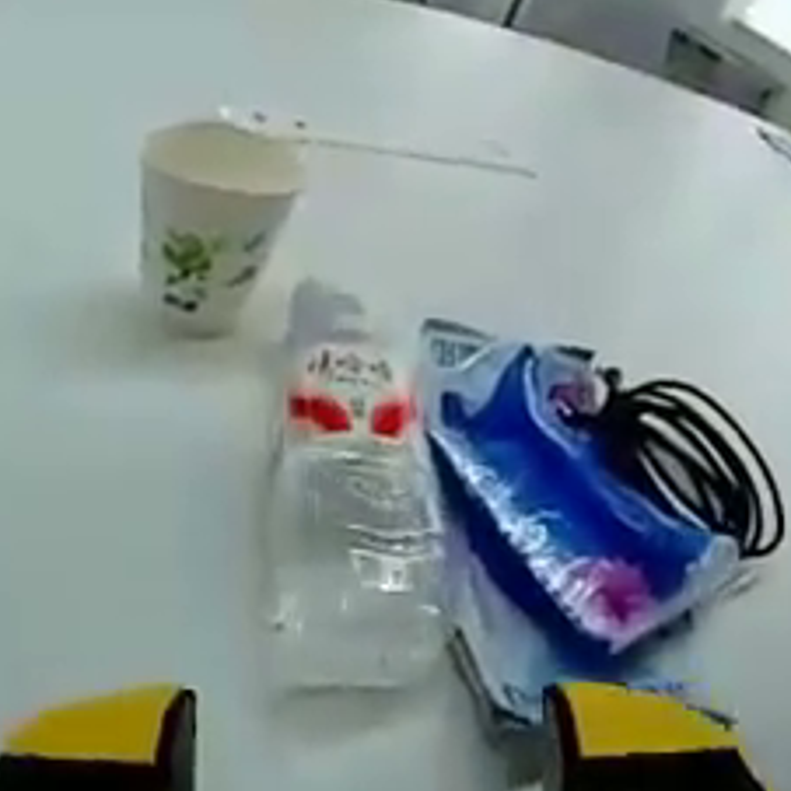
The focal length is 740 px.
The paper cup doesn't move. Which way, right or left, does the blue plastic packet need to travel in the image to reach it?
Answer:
left
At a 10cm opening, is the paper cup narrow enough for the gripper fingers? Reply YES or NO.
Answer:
YES
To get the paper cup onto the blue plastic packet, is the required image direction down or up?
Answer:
down
